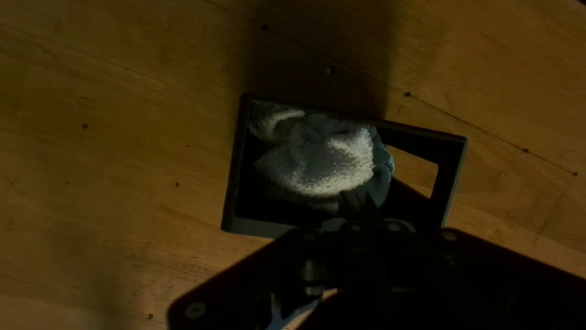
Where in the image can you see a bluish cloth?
(383,181)

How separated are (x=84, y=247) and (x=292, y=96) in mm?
244

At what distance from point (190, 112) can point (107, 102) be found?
0.228 feet

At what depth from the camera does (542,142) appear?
1.136 ft

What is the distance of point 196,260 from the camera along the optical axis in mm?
336

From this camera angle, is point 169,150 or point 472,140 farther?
point 472,140

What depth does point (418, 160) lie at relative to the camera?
0.335 metres

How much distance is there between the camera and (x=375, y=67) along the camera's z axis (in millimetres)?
309

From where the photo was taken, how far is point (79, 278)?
1.075 ft

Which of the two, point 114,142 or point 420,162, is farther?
point 420,162

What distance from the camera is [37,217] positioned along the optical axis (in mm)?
309

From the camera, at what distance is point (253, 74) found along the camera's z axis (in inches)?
11.78

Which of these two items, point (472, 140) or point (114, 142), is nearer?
point (114, 142)

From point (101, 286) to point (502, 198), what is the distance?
42.0 cm

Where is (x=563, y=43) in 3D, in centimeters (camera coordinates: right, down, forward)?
(25.9, -11.9, 32.4)

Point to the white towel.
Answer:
(324, 157)

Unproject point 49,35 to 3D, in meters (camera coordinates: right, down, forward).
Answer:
(-0.200, -0.108, 0.275)

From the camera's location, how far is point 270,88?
0.304 metres

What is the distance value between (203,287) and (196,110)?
0.762 ft
